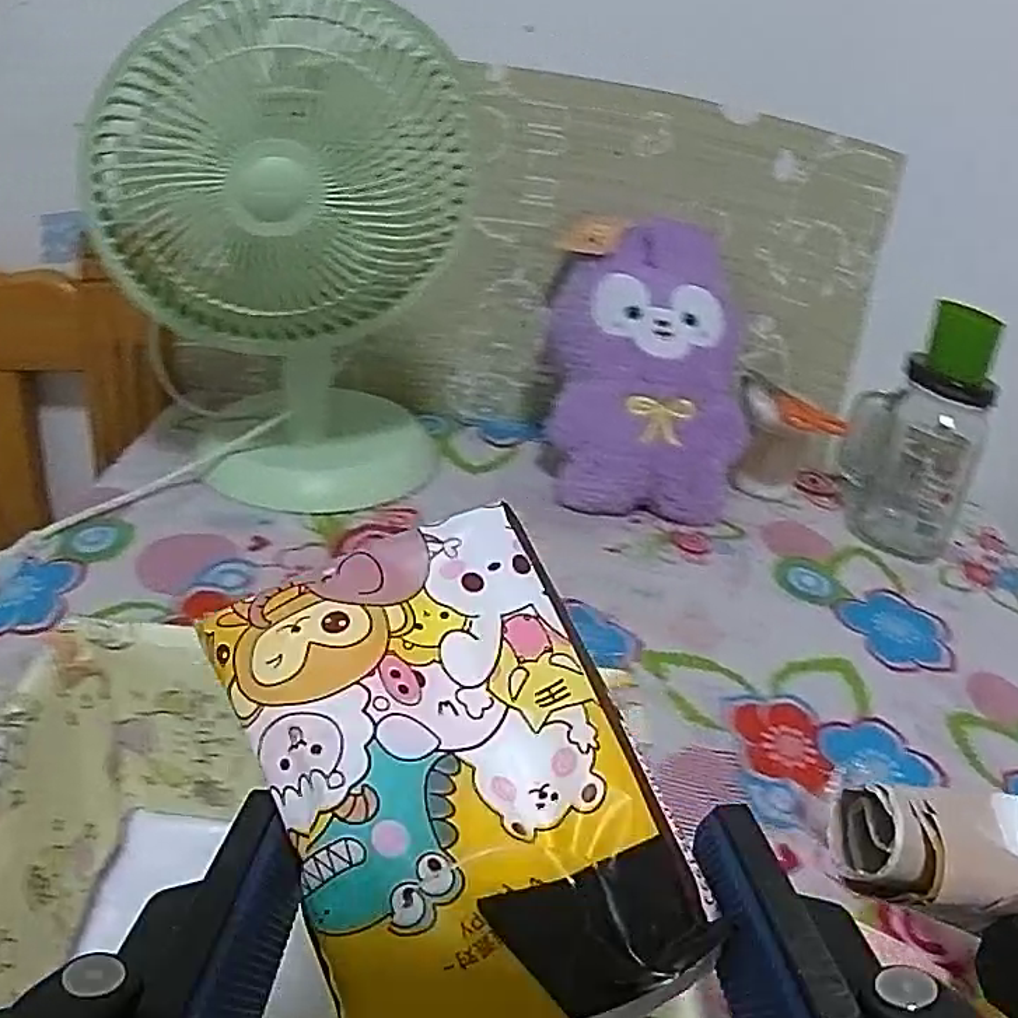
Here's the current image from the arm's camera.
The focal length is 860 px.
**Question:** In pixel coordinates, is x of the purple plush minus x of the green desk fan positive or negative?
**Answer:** positive

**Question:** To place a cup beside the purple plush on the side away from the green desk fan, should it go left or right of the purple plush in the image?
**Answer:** right

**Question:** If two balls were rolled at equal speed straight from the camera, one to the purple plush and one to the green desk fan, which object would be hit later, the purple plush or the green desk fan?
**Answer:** the purple plush

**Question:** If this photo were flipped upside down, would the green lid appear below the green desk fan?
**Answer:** no

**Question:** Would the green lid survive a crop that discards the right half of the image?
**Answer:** no

